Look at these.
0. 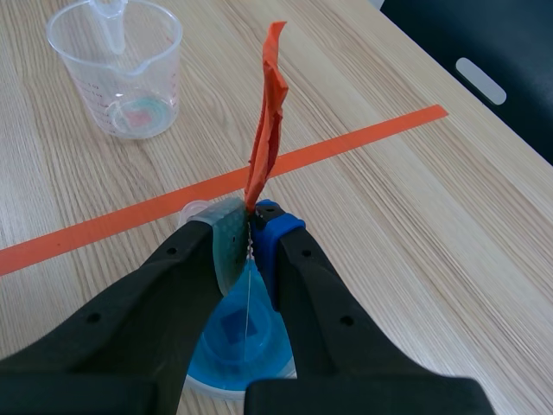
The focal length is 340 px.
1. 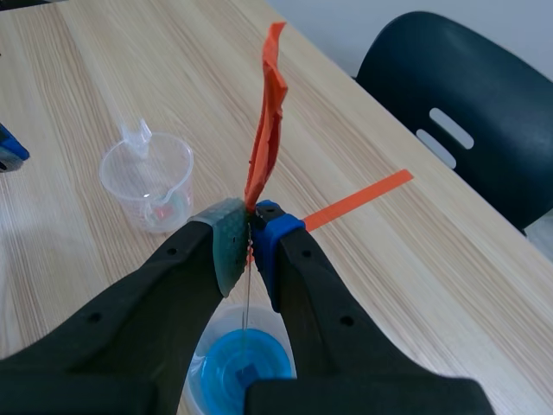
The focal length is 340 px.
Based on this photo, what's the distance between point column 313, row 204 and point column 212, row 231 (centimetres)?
34.9 cm

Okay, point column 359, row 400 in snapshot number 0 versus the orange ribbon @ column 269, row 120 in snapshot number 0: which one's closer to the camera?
point column 359, row 400 in snapshot number 0

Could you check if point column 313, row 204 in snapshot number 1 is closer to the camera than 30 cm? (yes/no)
no

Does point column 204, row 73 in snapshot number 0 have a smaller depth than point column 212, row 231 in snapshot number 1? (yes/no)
no

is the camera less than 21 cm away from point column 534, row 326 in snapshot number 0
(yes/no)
no

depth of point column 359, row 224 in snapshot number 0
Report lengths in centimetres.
29.8 cm

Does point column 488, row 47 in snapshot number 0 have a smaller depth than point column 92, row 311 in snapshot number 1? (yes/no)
no

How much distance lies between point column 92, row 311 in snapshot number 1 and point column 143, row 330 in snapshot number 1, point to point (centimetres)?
1.1 cm

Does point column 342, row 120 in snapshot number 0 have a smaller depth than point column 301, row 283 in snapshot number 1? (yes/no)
no

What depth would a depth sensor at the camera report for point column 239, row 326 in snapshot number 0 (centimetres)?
22.8 cm

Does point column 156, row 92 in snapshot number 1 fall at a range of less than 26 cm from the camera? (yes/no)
no

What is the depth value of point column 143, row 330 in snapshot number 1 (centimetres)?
6.9 cm

